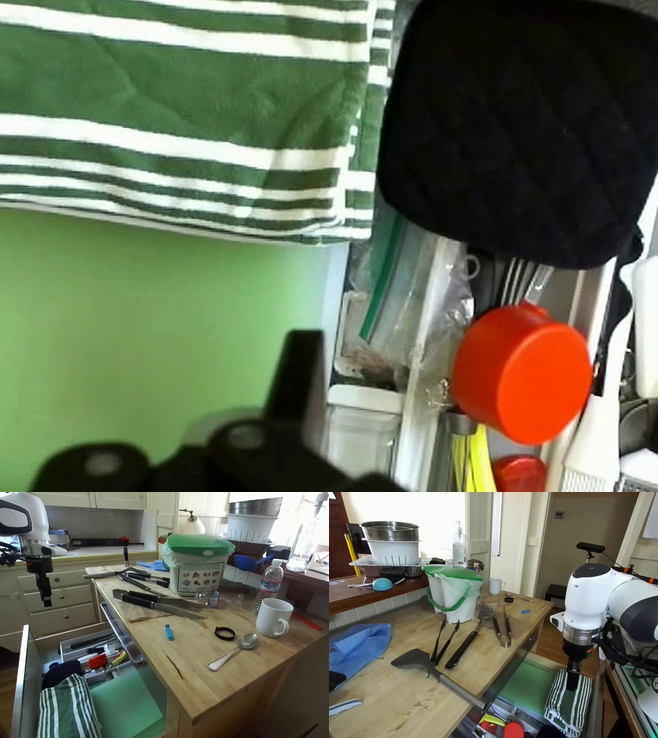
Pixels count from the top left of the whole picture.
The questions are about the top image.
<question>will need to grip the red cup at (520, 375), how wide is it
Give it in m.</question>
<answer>0.091</answer>
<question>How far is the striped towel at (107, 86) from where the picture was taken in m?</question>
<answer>0.480</answer>
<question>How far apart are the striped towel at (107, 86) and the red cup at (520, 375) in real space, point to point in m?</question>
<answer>0.312</answer>
